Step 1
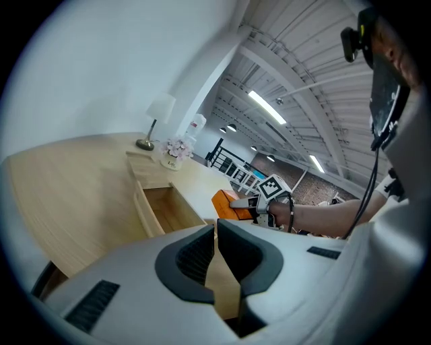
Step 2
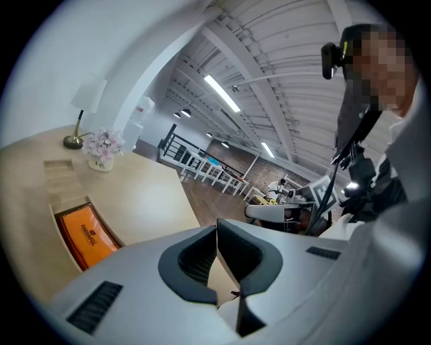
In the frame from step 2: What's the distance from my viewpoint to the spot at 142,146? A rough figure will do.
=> about 3.0 m
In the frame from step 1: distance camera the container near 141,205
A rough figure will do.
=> about 0.2 m
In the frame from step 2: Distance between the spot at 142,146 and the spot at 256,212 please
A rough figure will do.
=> about 4.0 m
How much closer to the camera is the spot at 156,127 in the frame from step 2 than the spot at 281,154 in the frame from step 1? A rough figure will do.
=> 0.7 m
